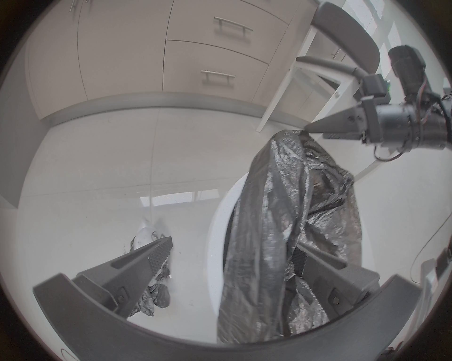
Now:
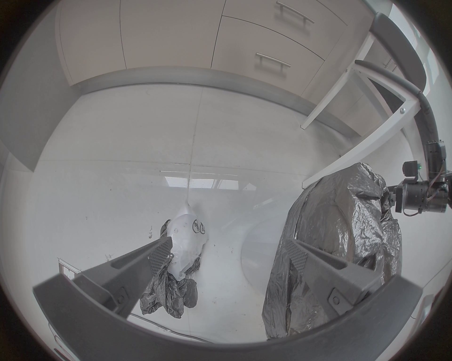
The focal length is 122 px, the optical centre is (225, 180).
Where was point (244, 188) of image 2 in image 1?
[202, 198]
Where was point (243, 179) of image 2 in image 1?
[201, 190]
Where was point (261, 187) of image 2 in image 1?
[218, 193]
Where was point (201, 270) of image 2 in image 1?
[172, 276]
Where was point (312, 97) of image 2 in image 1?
[262, 100]
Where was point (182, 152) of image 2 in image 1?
[142, 174]
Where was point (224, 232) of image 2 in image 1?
[188, 240]
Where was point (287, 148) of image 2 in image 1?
[242, 153]
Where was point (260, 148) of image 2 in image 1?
[214, 158]
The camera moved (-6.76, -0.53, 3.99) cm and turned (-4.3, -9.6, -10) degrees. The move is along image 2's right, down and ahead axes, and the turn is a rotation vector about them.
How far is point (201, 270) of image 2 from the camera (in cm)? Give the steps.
In image 1: (172, 276)
Lens distortion: too large to triangulate
Depth ~ 22.3 cm
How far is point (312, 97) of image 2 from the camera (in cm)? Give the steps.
In image 1: (262, 100)
Lens distortion: too large to triangulate
Depth ~ 47.4 cm
